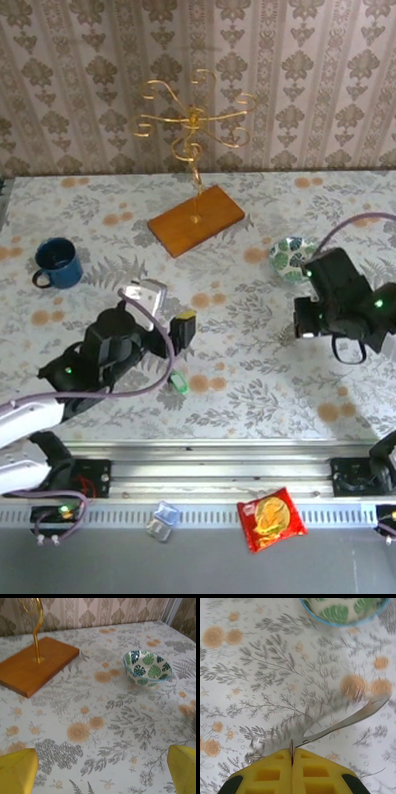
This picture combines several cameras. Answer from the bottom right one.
Prompt: Let me know the depth of pixel (289, 647). Report lengths in meters. Just the number.
Response: 0.266

Prompt: distance from pixel (265, 710) to pixel (291, 715)? Report lengths in meters. Just the number.
Response: 0.045

Prompt: How far do you reckon pixel (228, 712) is from pixel (371, 768)? Report lengths in meters. Just the number.
Response: 0.243

Prompt: I need the actual distance from pixel (264, 613) to pixel (289, 647), not the on-screen one. Report lengths in meters. Just the number.
Response: 0.077

Prompt: Depth reading at pixel (371, 768)? Report lengths in meters. Just the number.
Response: 0.241

Prompt: From where this photo was taken, how far away is pixel (265, 710)? Report lengths in meters. Just the number.
Response: 0.263

Prompt: Work out how far pixel (291, 715) is from the camera's viewpoint. Report lengths in meters. Just the number.
Response: 0.258

